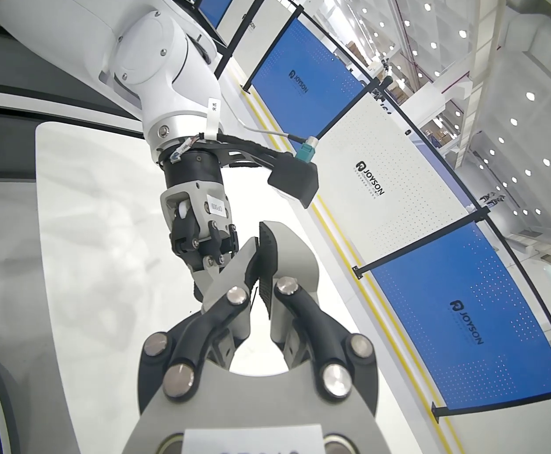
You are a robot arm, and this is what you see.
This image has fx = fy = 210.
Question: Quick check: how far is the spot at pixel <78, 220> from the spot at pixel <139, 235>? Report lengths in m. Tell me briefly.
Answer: Around 0.08 m.

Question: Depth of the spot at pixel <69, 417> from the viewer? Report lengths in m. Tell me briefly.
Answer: I'd say 0.18 m.

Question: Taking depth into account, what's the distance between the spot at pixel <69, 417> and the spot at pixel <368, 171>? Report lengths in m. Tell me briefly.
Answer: It's about 1.87 m.

